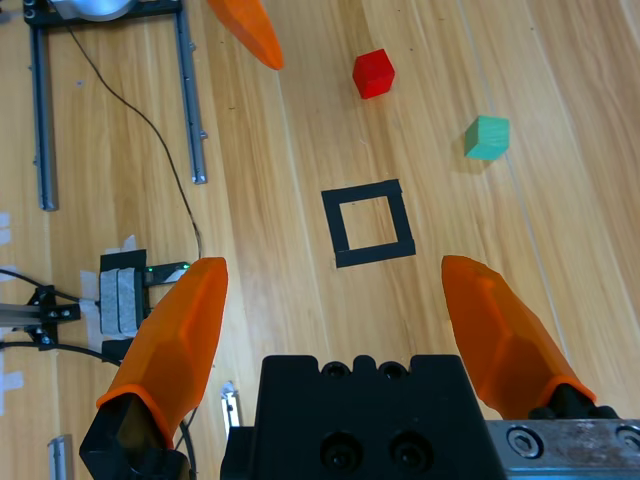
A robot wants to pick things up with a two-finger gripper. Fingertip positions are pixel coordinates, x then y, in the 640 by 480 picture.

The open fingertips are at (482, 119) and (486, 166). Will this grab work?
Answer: Yes

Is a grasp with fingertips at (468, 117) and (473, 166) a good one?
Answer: Yes

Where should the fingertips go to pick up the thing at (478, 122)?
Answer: [[463, 126], [505, 156]]

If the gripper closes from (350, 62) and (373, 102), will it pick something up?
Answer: Yes

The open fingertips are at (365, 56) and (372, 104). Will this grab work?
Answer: Yes

